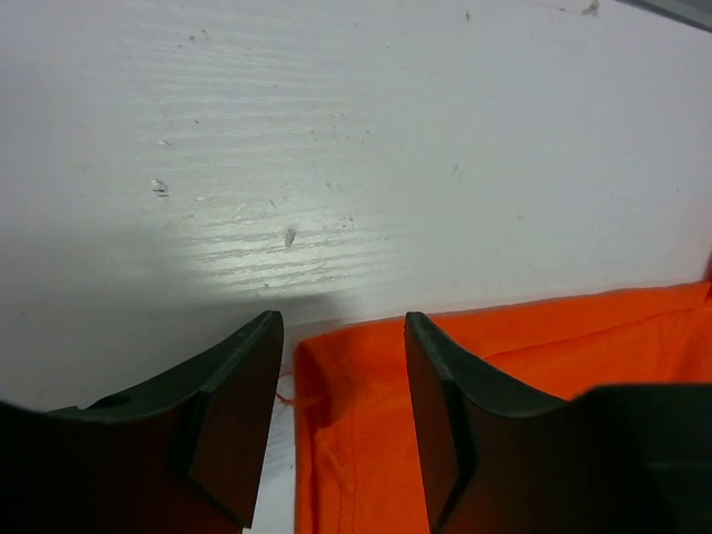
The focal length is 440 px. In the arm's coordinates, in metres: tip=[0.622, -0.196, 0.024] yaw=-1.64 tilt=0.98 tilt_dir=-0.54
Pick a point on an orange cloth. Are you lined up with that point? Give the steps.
Orange cloth: at (359, 484)
Spot straight below the gripper: (326, 316)
Error right in the picture ≈ 0.015 m
Error up in the picture ≈ -0.069 m
Picture right, in the arm's axes = (cos(yaw), sin(yaw)) = (cos(-1.64), sin(-1.64)) = (-0.069, -0.998)
Picture up, in the arm's axes = (-sin(yaw), cos(yaw)) = (0.998, -0.069)
Move = error right × picture right + error up × picture up = 0.015 × (-0.069, -0.998) + (-0.069) × (0.998, -0.069) = (-0.070, -0.010) m
Target = tip + move = (0.622, -0.196) + (-0.070, -0.010) = (0.552, -0.206) m
Length of the move = √((-0.070)² + (-0.010)²) = 0.071 m
Lined up (within 0.02 m)? 0.071 ≥ 0.02, so no
